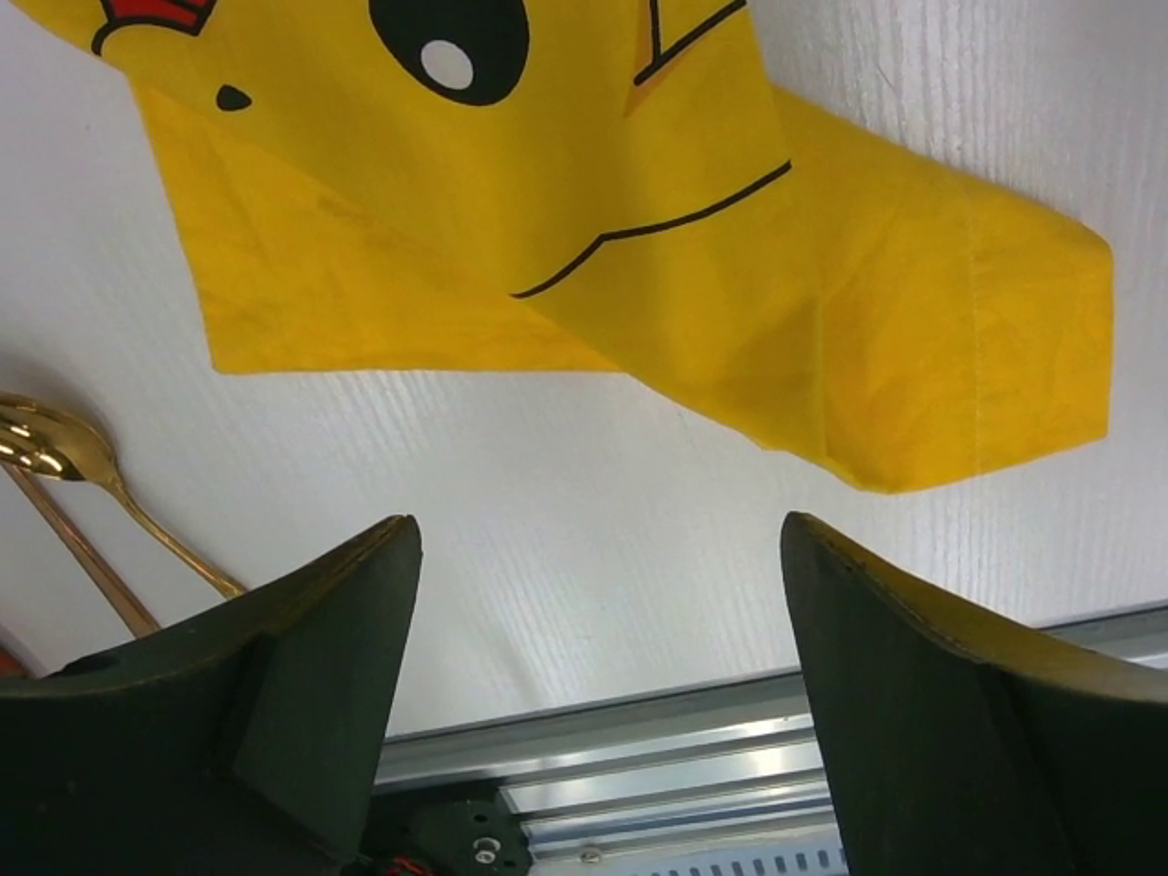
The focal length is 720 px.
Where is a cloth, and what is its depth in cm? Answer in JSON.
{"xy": [865, 309], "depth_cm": 19.6}
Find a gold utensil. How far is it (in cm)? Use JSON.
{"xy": [46, 442], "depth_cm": 22.8}
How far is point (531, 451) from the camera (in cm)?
23.9
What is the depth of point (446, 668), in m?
0.30
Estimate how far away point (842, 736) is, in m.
0.11
